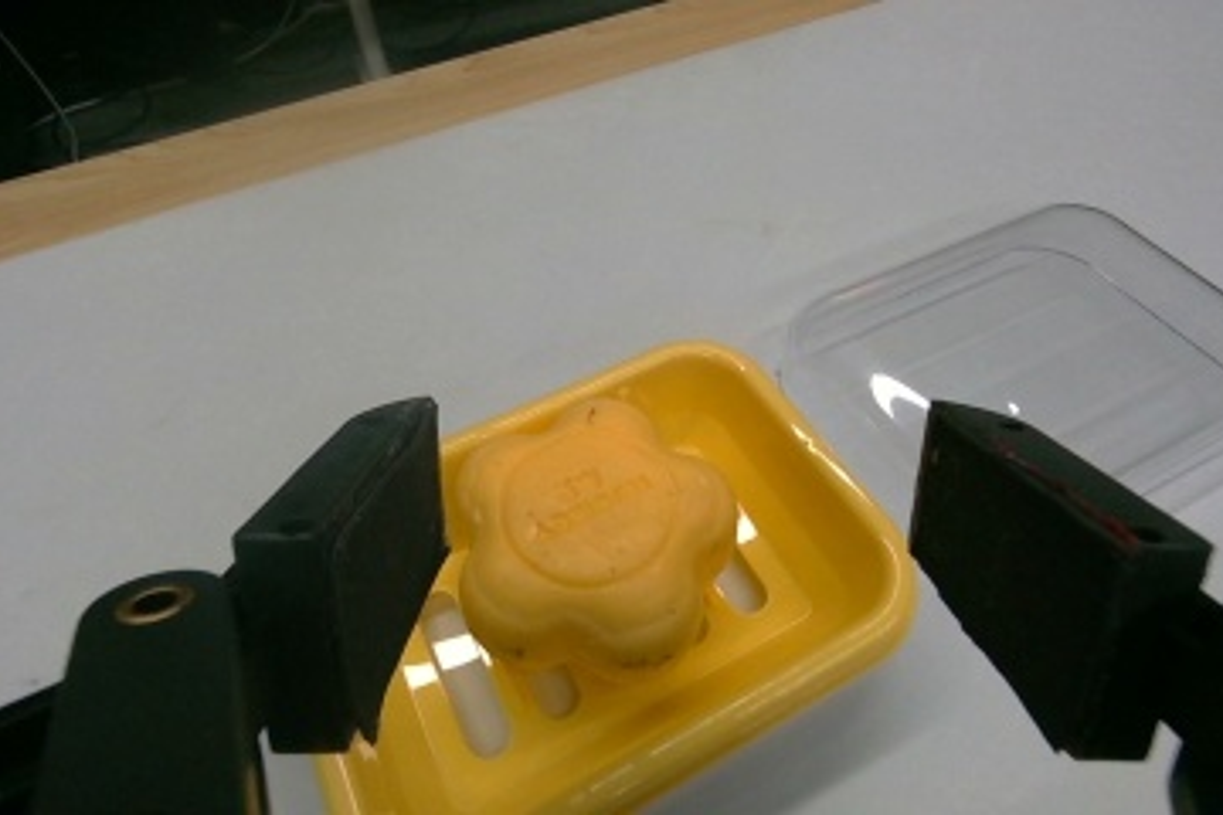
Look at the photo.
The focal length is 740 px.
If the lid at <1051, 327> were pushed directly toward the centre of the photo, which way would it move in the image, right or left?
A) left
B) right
A
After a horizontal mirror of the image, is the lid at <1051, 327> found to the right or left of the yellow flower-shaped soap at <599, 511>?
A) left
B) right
A
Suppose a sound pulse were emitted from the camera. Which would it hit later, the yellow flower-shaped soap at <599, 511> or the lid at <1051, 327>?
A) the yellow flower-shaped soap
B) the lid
B
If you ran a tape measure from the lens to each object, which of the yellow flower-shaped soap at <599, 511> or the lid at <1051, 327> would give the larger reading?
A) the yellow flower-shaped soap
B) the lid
B
